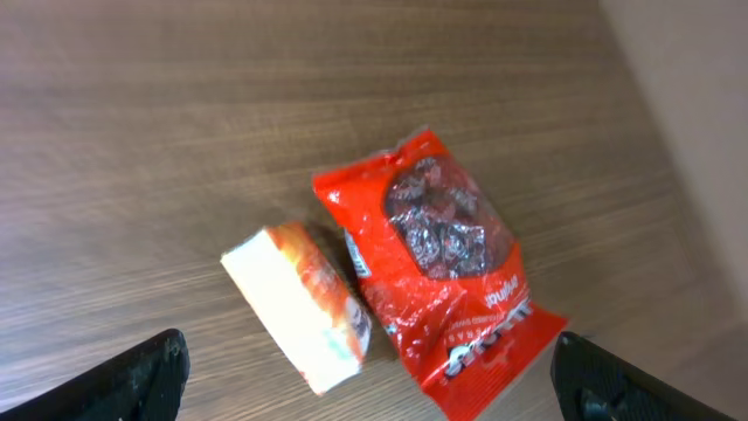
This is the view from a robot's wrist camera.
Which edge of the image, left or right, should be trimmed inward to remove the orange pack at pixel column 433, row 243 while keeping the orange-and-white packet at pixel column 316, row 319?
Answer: right
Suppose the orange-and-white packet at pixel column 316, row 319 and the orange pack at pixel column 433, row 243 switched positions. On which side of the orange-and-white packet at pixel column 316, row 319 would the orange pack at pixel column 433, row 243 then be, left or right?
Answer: left
